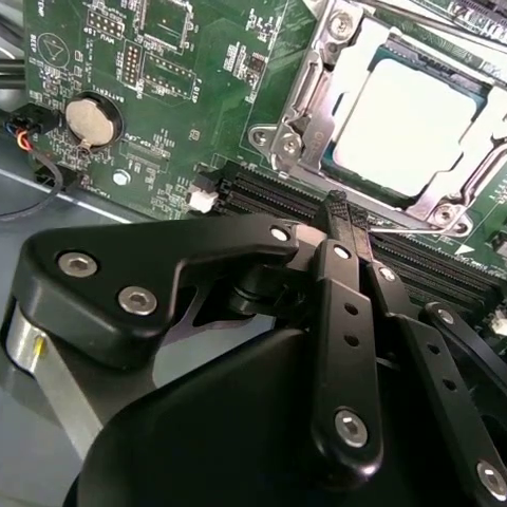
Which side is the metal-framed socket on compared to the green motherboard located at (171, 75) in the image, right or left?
right

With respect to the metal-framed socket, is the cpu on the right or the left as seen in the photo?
right

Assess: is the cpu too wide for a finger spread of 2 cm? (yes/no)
yes

